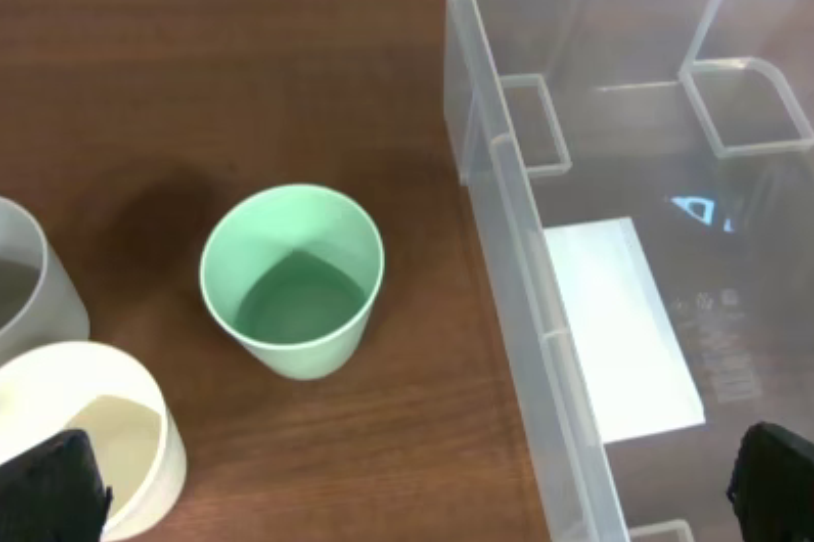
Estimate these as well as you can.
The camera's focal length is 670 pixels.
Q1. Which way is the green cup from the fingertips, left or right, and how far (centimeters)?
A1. left 6.6 cm

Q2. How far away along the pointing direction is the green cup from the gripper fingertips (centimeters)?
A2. approx. 22.7 cm

